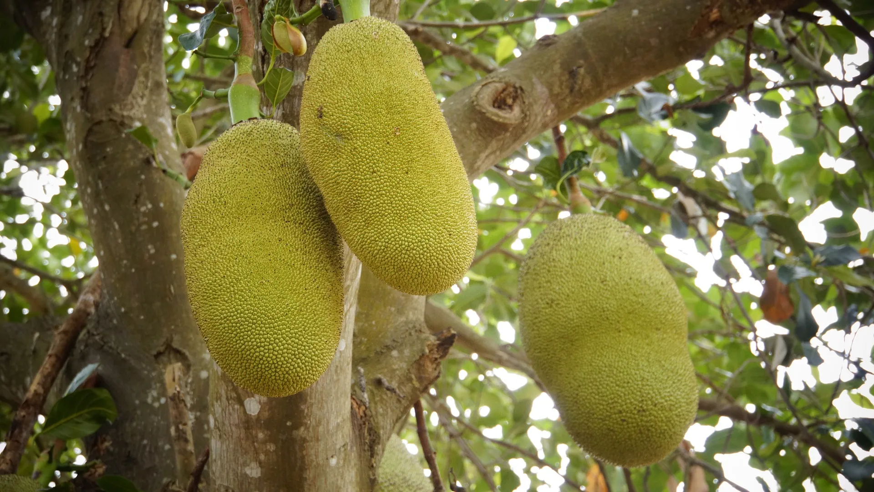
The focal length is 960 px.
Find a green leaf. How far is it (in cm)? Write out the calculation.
Pixel: (79, 414)
Opposite edges: (41, 433), (112, 399)
Size in pixels = sqrt((112 - 41)^2 + (433 - 399)^2) = 79 px
True size ≈ 12.6 cm
Depth = focal length * true size / size in pixels = 960 * 12.6 / 79 = 153.1 cm
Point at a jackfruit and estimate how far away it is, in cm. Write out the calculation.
Pixel: (387, 158)
Opposite edges: (340, 24), (434, 292)
Size in pixels = sqrt((434 - 340)^2 + (292 - 24)^2) = 284 px
True size ≈ 33.3 cm
Depth = focal length * true size / size in pixels = 960 * 33.3 / 284 = 112.6 cm
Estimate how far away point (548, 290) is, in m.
1.549
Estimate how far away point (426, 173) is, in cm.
111.5
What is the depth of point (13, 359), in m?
1.829
